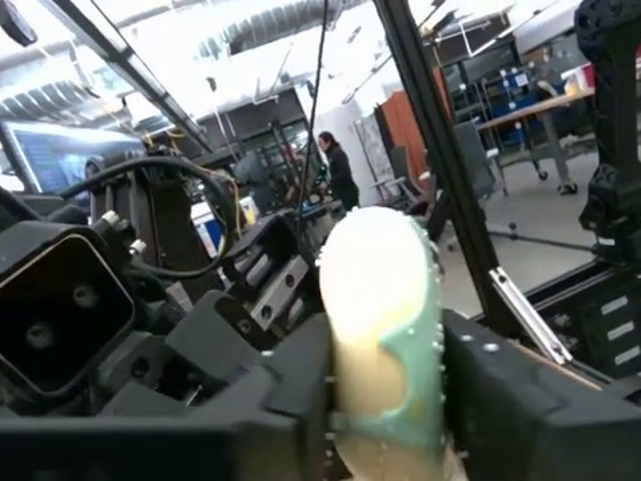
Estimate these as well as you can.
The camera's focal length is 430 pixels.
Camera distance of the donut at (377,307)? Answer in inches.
3.2
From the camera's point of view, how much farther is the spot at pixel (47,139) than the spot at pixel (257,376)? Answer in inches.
38.8
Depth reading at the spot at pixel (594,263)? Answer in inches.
27.5
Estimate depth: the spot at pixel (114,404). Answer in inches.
5.1
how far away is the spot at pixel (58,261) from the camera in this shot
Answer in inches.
6.0
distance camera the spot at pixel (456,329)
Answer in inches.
3.5
